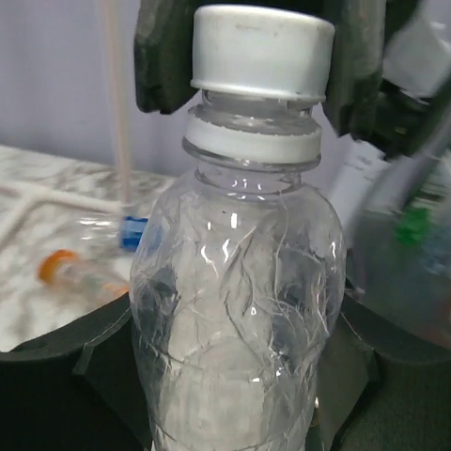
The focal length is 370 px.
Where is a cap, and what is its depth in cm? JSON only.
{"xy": [252, 51], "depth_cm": 6.5}
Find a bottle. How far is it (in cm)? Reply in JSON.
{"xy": [238, 288], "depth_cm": 7.7}
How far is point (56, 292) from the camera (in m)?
0.622
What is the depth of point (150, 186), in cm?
84.2
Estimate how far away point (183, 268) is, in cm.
7.9
